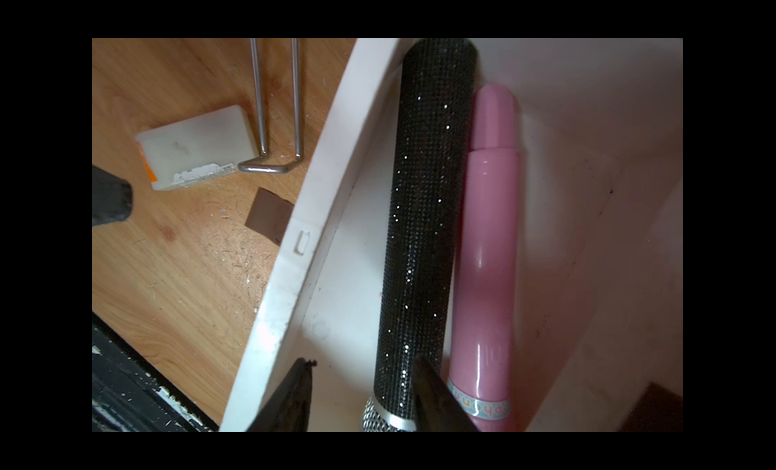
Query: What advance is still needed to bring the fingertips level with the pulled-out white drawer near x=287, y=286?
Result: About 14 mm
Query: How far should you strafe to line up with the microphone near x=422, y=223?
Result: 34 mm right
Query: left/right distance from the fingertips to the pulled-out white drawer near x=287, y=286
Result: 31 mm left
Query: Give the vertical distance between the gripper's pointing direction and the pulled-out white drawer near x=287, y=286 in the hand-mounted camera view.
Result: 29 mm up
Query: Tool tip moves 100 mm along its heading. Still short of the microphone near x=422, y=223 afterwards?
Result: No
